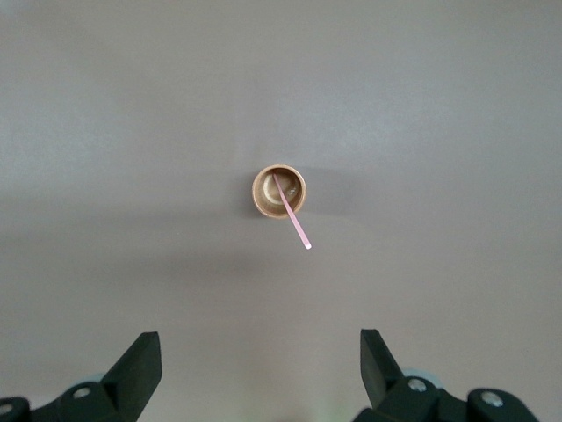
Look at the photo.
Identify whichever of pixel 432,27 and pixel 257,329 lies farther from the camera. Reply in plain English. Of pixel 432,27 and pixel 257,329, the one with the larger depth is pixel 257,329.
